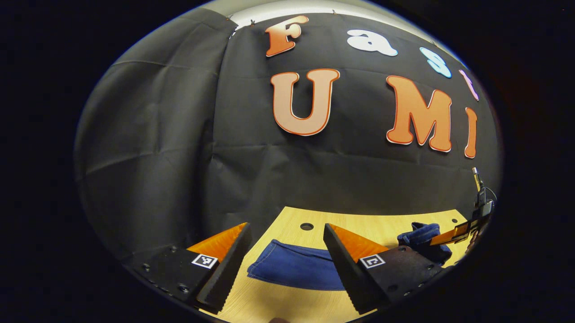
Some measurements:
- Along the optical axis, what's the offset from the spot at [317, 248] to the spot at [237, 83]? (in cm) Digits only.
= 9.5
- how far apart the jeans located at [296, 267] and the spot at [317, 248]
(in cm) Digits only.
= 12.3
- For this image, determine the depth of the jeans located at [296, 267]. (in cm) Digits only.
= 31.3
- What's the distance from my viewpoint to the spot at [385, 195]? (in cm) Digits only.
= 53.5
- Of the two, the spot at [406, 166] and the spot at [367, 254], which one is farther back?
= spot at [406, 166]
